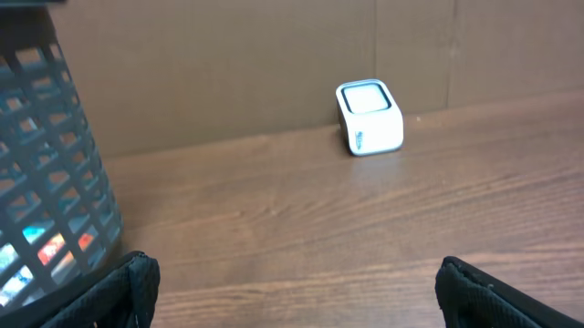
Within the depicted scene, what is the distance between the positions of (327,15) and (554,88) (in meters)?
0.49

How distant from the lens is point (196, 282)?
313 millimetres

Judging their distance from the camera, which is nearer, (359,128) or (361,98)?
(359,128)

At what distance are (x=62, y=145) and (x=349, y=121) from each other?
0.37 m

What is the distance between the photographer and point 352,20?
53.4 centimetres

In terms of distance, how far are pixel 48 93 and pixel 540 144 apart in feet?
2.01

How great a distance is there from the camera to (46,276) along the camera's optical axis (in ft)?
0.77

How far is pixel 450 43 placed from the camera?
553 millimetres

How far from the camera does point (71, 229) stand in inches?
10.72

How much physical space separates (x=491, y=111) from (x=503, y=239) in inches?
14.11

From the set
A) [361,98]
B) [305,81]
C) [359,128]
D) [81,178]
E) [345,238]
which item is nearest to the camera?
[81,178]

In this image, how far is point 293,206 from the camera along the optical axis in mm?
403

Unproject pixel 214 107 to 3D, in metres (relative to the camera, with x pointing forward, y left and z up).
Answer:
(0.621, 0.164, 0.122)

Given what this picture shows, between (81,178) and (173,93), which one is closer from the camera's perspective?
(81,178)

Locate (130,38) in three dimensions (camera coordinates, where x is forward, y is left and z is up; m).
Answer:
(0.555, 0.307, 0.239)

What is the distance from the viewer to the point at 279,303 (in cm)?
27.8

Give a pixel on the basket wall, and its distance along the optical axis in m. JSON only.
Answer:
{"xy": [50, 173], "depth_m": 0.241}

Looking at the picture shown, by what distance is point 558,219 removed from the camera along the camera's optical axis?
0.32 m
